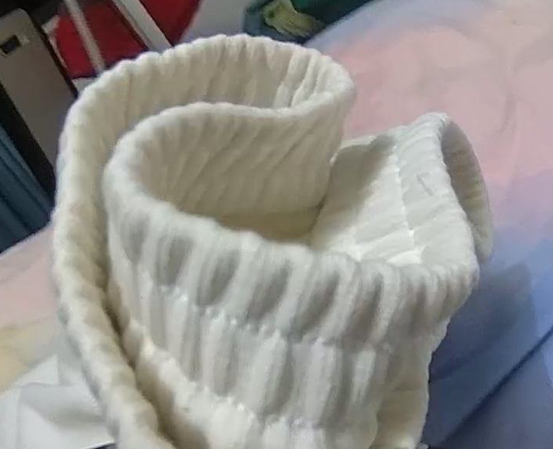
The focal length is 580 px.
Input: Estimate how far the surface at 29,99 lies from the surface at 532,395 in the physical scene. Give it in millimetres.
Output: That's roughly 1154 millimetres.
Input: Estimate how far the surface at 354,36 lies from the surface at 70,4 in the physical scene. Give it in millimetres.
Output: That's roughly 850 millimetres.
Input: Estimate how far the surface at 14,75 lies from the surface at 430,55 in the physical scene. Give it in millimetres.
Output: That's roughly 920 millimetres.
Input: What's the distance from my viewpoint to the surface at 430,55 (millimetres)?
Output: About 502 millimetres.
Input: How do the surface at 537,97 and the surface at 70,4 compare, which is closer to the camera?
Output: It's the surface at 537,97.
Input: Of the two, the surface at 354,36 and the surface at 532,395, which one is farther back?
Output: Probably the surface at 354,36.
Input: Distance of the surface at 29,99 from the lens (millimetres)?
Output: Maybe 1132 millimetres.
